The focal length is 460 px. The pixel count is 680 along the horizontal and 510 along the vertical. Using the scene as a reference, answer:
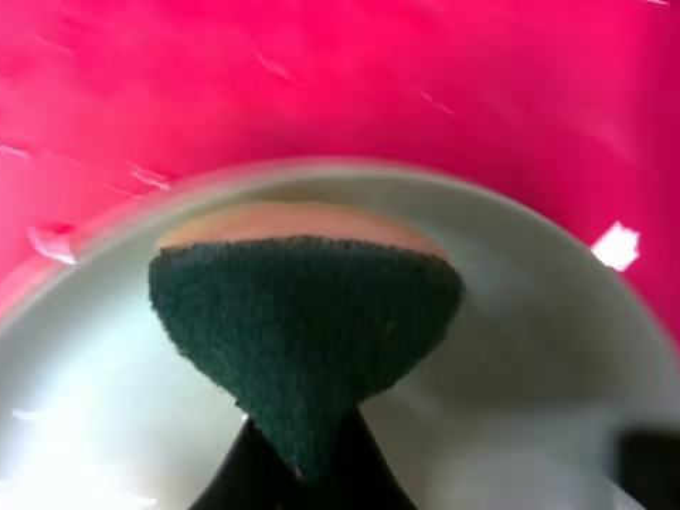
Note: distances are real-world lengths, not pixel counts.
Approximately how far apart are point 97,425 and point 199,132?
0.07m

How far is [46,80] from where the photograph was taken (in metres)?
0.10

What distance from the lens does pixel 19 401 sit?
9.3cm

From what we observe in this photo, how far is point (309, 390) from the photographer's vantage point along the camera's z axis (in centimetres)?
7.3

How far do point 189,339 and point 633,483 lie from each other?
0.12m

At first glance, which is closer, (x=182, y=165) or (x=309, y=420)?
(x=309, y=420)

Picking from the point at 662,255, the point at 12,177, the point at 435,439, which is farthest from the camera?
the point at 662,255

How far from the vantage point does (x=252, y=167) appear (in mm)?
107

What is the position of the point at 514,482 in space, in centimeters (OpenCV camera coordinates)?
(4.6, 6.0, 12.4)

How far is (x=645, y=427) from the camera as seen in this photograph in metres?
0.12

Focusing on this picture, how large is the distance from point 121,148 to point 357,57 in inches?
2.37

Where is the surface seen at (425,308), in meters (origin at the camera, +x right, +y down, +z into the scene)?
(0.014, 0.009, 0.077)

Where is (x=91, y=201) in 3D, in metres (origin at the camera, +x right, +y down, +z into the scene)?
(-0.055, -0.012, 0.098)

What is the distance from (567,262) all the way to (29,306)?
0.394 feet

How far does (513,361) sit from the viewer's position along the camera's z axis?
0.382 ft

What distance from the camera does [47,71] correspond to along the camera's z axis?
95mm

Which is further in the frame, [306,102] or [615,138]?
[615,138]

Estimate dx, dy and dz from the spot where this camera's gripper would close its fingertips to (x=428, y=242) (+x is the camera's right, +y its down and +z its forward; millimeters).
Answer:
(27, -37, 9)

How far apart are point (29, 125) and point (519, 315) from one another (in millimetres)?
119

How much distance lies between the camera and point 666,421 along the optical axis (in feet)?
0.39

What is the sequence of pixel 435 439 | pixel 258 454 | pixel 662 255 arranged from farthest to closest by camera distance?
pixel 662 255
pixel 435 439
pixel 258 454

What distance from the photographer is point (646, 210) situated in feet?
0.45

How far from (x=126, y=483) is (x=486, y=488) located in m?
0.09

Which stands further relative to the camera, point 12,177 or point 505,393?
point 505,393

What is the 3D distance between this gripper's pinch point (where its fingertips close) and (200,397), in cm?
2.5

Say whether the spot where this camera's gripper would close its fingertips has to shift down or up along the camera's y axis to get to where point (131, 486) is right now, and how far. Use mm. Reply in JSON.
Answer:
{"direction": "down", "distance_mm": 19}

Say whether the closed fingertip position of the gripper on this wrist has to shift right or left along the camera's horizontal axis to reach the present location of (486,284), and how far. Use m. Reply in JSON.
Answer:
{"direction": "right", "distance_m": 0.041}
